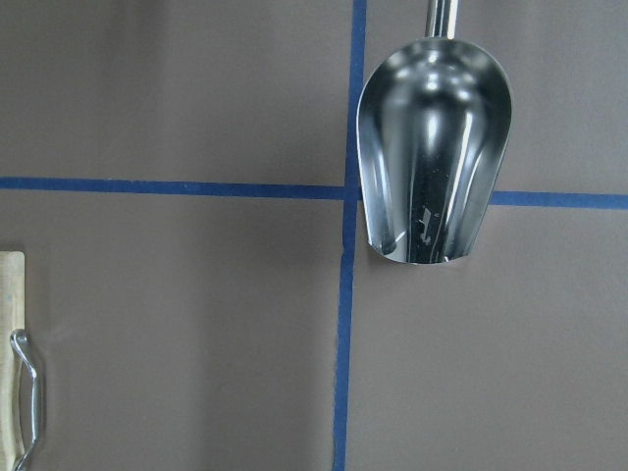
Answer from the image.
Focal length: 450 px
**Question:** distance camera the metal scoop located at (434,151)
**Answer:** 11.8 inches

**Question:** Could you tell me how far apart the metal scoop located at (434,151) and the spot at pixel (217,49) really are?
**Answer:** 7.2 inches

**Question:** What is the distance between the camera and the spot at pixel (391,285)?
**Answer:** 13.1 inches

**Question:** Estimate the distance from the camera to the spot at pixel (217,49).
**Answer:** 13.7 inches

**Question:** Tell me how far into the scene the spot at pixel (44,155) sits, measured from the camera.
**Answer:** 14.3 inches

